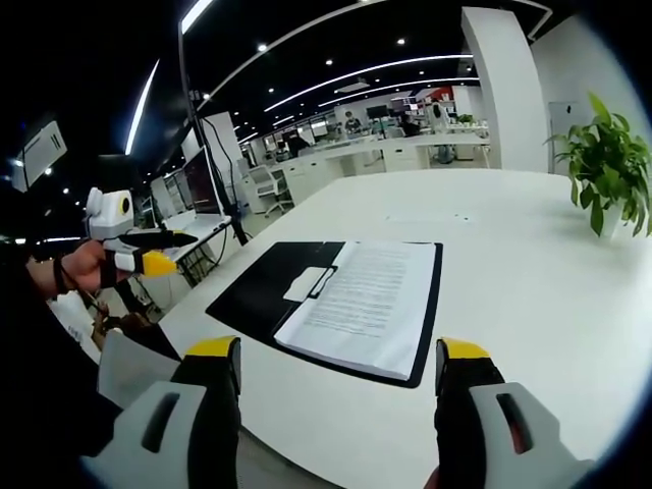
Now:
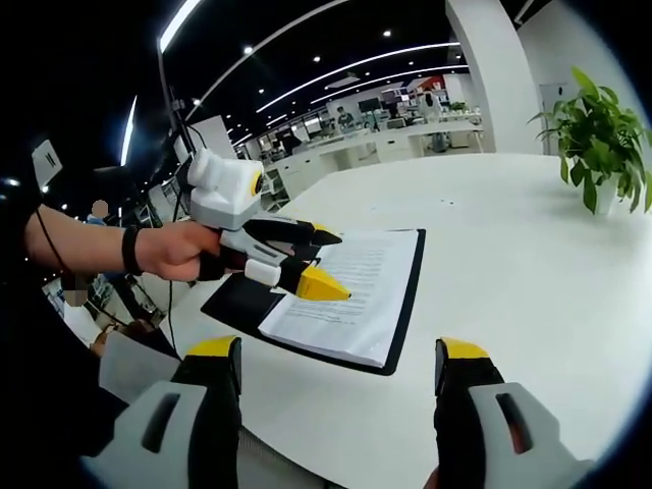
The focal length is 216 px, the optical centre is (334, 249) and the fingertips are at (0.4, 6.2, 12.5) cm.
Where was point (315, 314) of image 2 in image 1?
[336, 325]
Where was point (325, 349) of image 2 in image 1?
[349, 362]
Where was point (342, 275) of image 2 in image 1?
[363, 286]
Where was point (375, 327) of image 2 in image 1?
[400, 340]
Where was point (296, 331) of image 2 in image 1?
[317, 342]
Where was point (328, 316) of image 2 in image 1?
[351, 328]
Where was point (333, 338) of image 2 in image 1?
[358, 351]
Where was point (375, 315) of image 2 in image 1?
[399, 328]
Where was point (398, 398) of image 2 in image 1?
[411, 406]
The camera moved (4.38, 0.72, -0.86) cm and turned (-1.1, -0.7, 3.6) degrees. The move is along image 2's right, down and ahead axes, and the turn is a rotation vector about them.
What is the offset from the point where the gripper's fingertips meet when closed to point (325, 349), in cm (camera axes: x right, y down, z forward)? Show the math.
Same point in image 1: (349, 362)
Lens distortion: too large to triangulate
Depth by eye ≈ 26.3 cm
Right of the camera ≈ -1.2 cm
Down from the camera ≈ 13.3 cm
From the fingertips = (right, down, depth) - fingertips = (-1.2, 13.3, 26.3) - (0.4, 6.2, 12.5) = (-1.6, 7.1, 13.8) cm
Is that point where the fingertips would close? no
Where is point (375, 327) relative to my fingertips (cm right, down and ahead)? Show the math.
Same point in image 1: (400, 340)
Lens distortion: too large to triangulate
Depth by eye ≈ 26.8 cm
Right of the camera ≈ 5.4 cm
Down from the camera ≈ 10.2 cm
From the fingertips = (right, down, depth) - fingertips = (5.4, 10.2, 26.8) - (0.4, 6.2, 12.5) = (5.0, 4.0, 14.3) cm
Is that point where the fingertips would close? no
